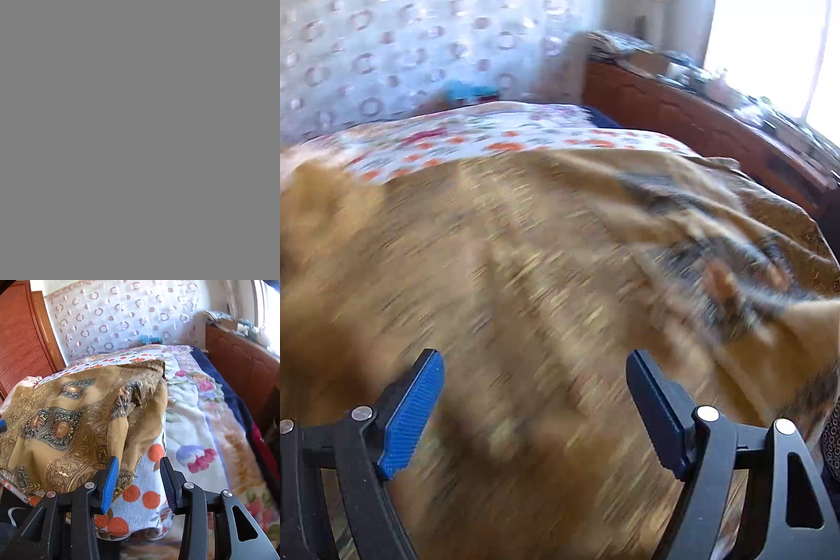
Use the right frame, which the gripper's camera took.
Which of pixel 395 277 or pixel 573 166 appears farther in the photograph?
pixel 573 166

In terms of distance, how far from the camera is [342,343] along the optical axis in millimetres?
119

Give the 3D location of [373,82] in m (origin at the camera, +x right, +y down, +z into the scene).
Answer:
(-1.075, -1.186, 1.210)

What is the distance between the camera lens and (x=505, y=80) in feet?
5.27

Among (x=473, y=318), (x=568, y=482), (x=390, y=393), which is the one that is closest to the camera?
(x=390, y=393)

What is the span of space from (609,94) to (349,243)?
198.2 centimetres

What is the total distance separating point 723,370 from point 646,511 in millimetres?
96

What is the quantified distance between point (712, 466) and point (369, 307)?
168mm

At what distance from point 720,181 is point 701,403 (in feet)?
1.08

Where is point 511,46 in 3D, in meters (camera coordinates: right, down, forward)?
(-0.270, -1.495, 1.448)

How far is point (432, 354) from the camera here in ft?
0.34

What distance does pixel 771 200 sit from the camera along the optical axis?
1.086ft

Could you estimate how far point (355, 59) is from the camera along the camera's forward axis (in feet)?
3.40

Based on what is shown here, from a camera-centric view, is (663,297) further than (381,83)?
No

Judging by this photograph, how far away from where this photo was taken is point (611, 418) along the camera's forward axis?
0.12 m

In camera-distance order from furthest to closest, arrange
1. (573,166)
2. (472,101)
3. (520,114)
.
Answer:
(472,101) > (520,114) > (573,166)

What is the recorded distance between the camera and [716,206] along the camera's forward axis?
28.2cm

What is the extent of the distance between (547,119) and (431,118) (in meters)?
0.51

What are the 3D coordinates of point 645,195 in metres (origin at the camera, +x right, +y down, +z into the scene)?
(0.082, -0.080, 0.269)

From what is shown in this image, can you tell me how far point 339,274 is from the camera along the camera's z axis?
15.1 centimetres

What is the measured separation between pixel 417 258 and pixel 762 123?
1.66m

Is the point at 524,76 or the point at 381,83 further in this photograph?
the point at 524,76

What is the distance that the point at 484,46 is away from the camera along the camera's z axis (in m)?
1.39
